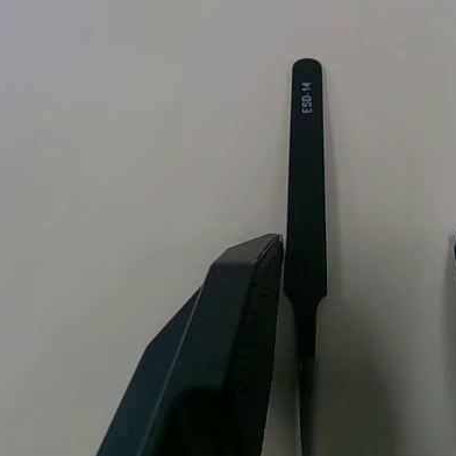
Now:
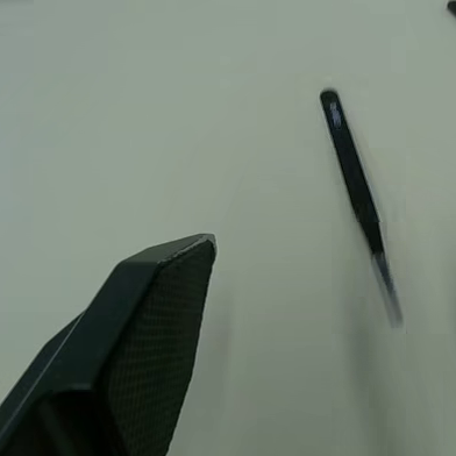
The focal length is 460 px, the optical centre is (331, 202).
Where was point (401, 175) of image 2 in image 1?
out of view
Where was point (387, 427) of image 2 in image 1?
out of view
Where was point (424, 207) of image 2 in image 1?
out of view
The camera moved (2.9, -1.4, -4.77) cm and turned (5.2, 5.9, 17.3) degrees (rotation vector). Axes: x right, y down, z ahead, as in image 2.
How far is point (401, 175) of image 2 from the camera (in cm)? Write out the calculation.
Match in image 1: out of view, so can't triangulate
Depth ~ 17.5 cm
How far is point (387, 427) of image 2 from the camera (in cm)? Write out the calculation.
Match in image 1: out of view, so can't triangulate
Depth ~ 12.3 cm
